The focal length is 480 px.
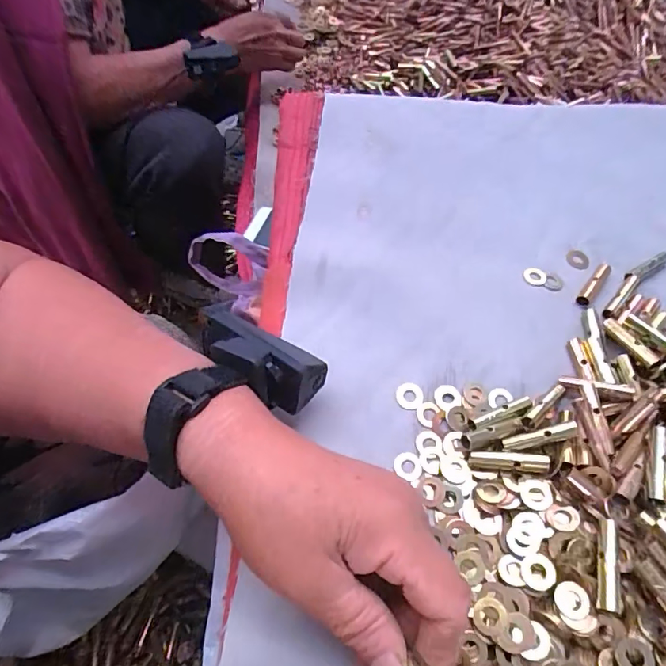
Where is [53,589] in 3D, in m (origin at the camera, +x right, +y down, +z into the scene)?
(-0.208, 0.192, 0.353)

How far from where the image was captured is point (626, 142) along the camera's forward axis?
423 millimetres

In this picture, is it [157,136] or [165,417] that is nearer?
[165,417]

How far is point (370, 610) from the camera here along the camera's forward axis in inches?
7.48

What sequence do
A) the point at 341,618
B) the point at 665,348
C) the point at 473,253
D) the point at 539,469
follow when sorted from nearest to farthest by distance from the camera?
the point at 341,618 → the point at 539,469 → the point at 665,348 → the point at 473,253

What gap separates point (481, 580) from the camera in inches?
9.41

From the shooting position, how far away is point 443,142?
0.40 m

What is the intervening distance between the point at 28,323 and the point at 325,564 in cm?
20.6

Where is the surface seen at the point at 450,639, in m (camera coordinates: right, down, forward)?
(0.047, 0.122, 0.183)

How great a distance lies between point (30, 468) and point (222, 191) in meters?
0.49

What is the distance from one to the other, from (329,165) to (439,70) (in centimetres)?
49.6

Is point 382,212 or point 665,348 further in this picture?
point 382,212

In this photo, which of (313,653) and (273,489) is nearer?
(273,489)

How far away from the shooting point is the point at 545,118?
439 millimetres

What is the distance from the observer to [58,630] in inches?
15.97

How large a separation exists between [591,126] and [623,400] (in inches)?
10.89

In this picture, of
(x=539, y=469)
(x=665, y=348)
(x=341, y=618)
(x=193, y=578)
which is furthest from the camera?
(x=193, y=578)

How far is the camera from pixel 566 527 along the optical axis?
9.55 inches

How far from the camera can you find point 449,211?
36.1 cm

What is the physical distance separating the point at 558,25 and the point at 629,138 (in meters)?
0.47

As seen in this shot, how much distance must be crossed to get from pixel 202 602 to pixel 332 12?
3.186 ft

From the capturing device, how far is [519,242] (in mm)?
360

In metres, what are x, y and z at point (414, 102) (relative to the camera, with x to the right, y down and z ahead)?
(0.074, -0.206, 0.436)
